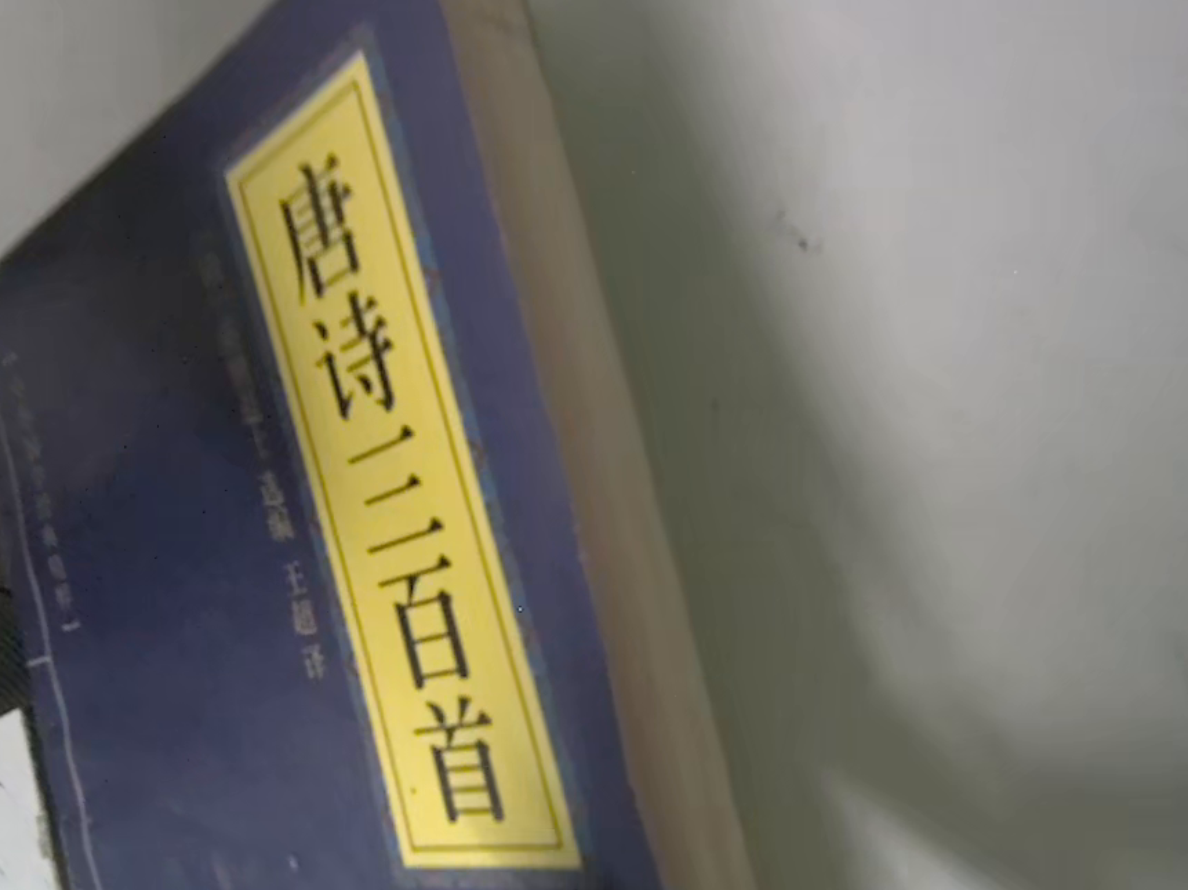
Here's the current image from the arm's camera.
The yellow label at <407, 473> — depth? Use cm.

11.8

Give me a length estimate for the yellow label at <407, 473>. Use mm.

95

